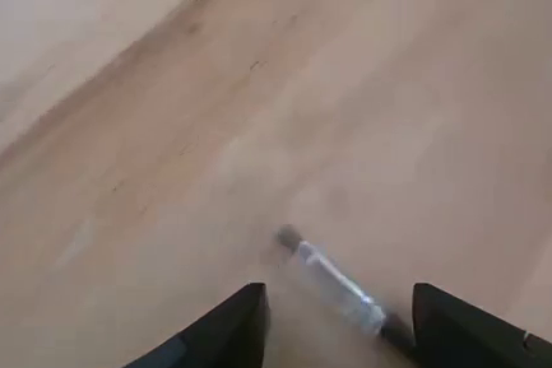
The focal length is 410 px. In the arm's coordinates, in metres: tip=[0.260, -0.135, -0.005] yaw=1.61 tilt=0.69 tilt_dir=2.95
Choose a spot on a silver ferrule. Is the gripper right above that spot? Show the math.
Silver ferrule: pixel (332, 280)
Spot straight below the gripper: (334, 308)
Offset right in the image: about 0.000 m
Offset up in the image: about 0.008 m
Image right, in the arm's axes = (cos(yaw), sin(yaw)) = (cos(1.61), sin(1.61)) = (-0.039, 0.999)
Image up, in the arm's axes = (-sin(yaw), cos(yaw)) = (-0.999, -0.039)
Move = offset right * image right + offset up * image up = 0.000 * (-0.039, 0.999) + 0.008 * (-0.999, -0.039) = (-0.008, 0.000) m
Target = tip + move = (0.260, -0.135) + (-0.008, 0.000) = (0.252, -0.135) m
Length of the move = sqrt((-0.008)^2 + 0.000^2) = 0.008 m
Lined up (within 0.02 m)? 0.008 < 0.02, so yes
